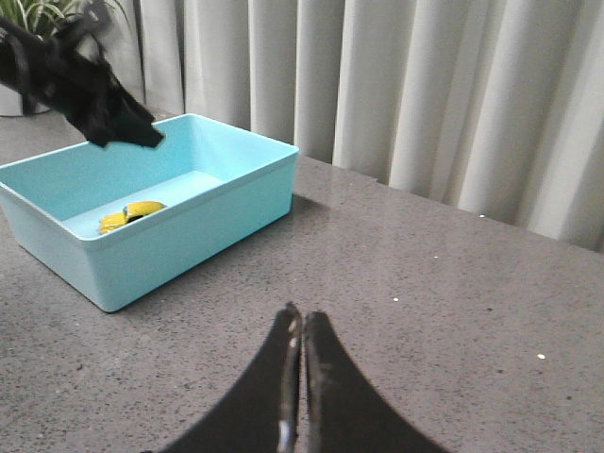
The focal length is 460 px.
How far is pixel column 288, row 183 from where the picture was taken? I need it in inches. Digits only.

25.4

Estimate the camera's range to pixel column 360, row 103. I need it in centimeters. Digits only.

72.8

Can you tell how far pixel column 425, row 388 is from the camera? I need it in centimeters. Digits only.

41.8

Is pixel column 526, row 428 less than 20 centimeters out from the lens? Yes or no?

No

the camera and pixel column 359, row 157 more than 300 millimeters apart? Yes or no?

Yes

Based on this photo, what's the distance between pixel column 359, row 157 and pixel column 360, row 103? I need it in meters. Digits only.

0.093

